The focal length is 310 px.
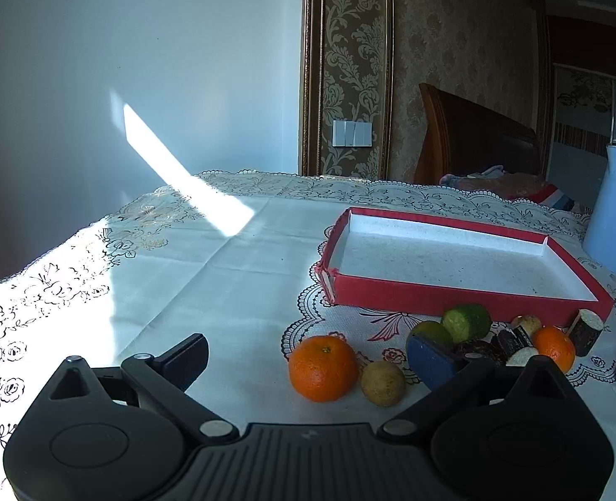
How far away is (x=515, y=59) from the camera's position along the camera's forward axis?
1.647m

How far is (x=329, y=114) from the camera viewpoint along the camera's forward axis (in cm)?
95.2

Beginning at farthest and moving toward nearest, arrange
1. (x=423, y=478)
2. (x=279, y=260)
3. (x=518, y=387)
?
(x=279, y=260), (x=518, y=387), (x=423, y=478)

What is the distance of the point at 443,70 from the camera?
1.254 m

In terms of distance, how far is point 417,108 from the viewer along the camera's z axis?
1.236 meters

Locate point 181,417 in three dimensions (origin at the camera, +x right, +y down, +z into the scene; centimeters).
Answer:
(-3.0, 3.9, 6.1)

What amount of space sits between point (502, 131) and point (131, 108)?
78.03 inches

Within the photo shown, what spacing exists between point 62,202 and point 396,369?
90.9 centimetres

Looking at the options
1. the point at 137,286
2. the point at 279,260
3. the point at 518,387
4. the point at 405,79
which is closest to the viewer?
the point at 518,387

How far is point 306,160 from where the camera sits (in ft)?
3.152

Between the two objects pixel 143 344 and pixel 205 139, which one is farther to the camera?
pixel 205 139

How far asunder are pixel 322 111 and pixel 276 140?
0.178 m

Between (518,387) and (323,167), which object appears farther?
(323,167)

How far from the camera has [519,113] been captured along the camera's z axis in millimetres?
1897

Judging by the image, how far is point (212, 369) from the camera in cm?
19.3

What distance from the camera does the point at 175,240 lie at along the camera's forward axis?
385mm

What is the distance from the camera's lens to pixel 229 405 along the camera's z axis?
16.6cm

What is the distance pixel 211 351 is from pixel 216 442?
166 mm

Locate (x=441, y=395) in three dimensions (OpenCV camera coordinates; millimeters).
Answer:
(35, 38, 70)

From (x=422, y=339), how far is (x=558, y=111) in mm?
4064

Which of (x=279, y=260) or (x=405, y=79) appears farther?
(x=405, y=79)

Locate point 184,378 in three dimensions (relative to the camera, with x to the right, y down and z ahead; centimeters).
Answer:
(-4.9, 5.0, 10.9)

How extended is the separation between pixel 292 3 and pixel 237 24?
18.9cm
